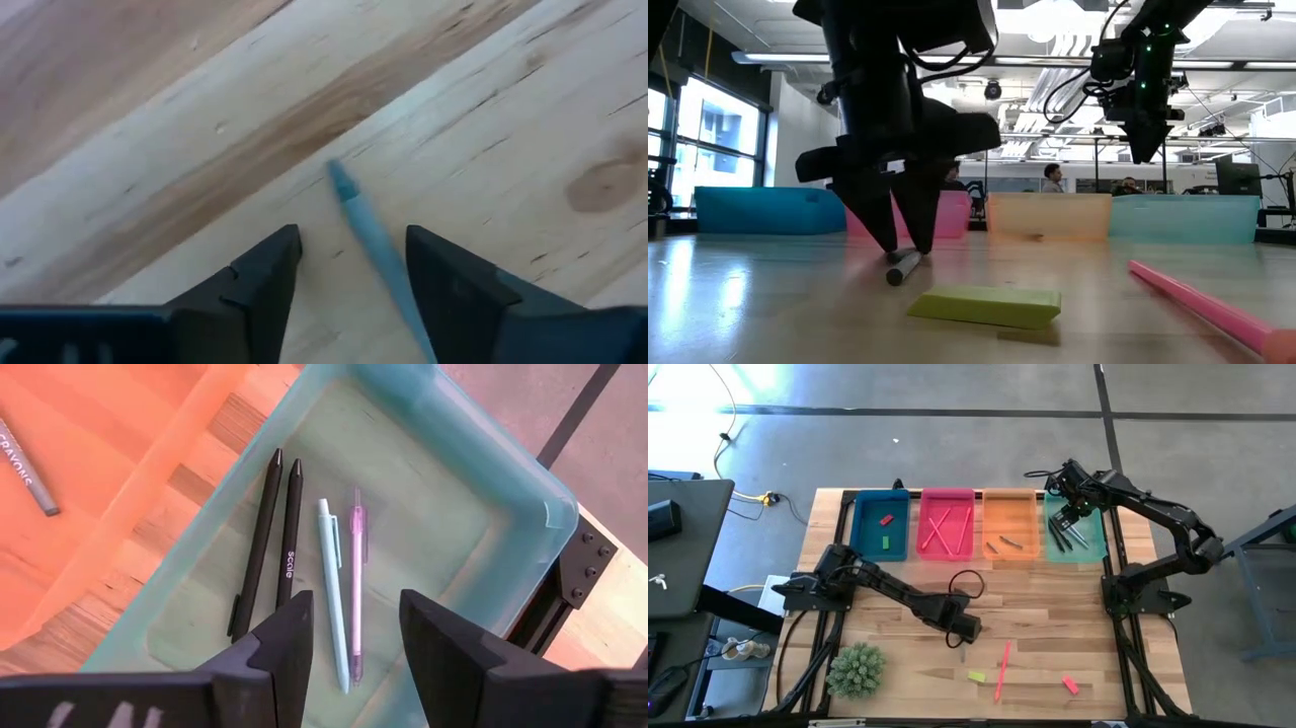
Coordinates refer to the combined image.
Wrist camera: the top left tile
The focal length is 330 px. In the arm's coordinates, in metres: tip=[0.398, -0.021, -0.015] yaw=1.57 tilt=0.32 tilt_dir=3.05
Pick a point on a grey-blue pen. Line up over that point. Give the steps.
Grey-blue pen: pixel (366, 234)
Spot straight below the gripper: (356, 242)
Offset right in the picture ≈ 0.002 m
Offset up in the picture ≈ 0.004 m
Picture right, in the arm's axes = (cos(yaw), sin(yaw)) = (cos(1.57), sin(1.57)) = (0.001, 1.000)
Picture up, in the arm's axes = (-sin(yaw), cos(yaw)) = (-1.000, 0.001)
Move = offset right × picture right + offset up × picture up = 0.002 × (0.001, 1.000) + 0.004 × (-1.000, 0.001) = (-0.004, 0.002) m
Target = tip + move = (0.398, -0.021) + (-0.004, 0.002) = (0.394, -0.019) m
Distance to move = √((-0.004)² + 0.002²) = 0.004 m
Lined up already (within 0.02 m)? 0.004 < 0.02, so yes
